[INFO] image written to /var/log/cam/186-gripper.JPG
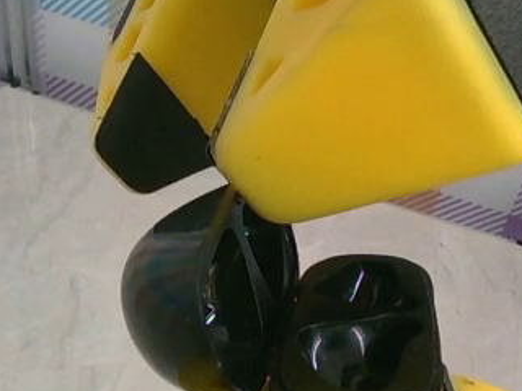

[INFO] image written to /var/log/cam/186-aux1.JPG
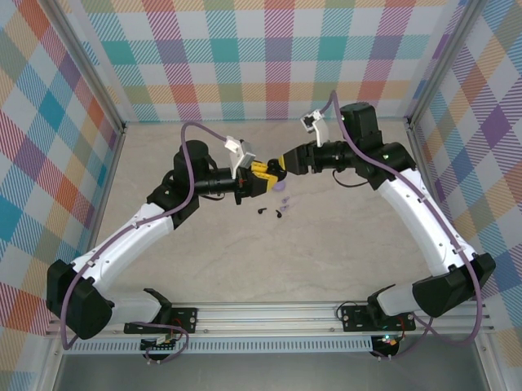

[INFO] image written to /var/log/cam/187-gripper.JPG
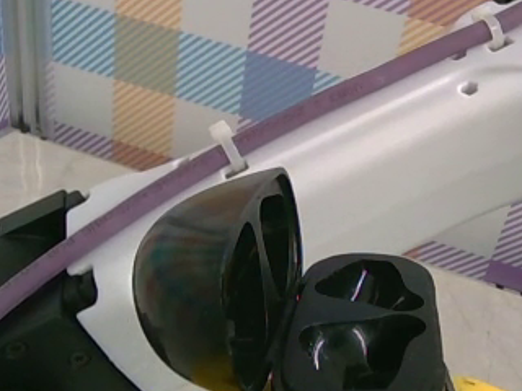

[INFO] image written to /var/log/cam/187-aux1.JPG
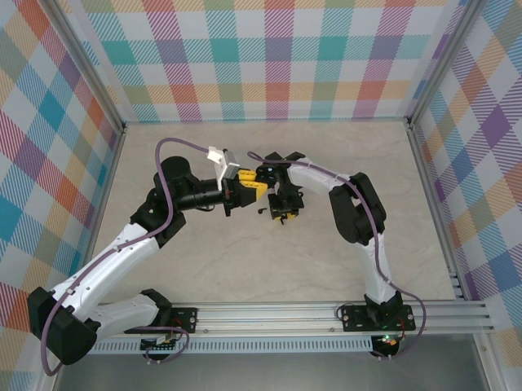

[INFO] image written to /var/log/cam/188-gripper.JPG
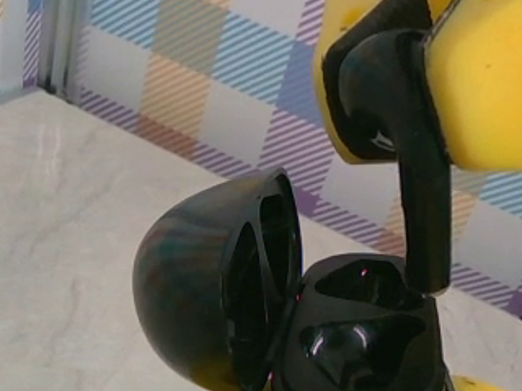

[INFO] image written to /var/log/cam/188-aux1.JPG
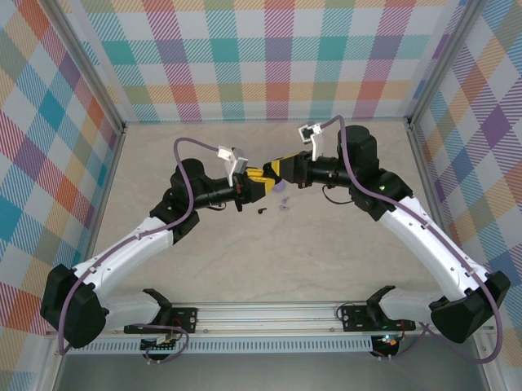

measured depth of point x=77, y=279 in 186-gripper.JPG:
57 cm
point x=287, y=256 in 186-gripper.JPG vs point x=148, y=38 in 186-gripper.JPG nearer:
point x=287, y=256 in 186-gripper.JPG
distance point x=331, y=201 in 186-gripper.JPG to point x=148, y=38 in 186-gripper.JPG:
6 cm
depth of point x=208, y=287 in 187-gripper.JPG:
7 cm
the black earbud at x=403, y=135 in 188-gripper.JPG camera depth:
7 cm
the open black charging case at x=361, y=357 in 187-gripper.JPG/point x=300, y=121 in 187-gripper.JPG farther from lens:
point x=300, y=121 in 187-gripper.JPG
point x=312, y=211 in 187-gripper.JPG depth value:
20 cm
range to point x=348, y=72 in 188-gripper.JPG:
8 cm
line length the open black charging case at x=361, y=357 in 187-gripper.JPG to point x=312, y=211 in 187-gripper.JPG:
12 cm
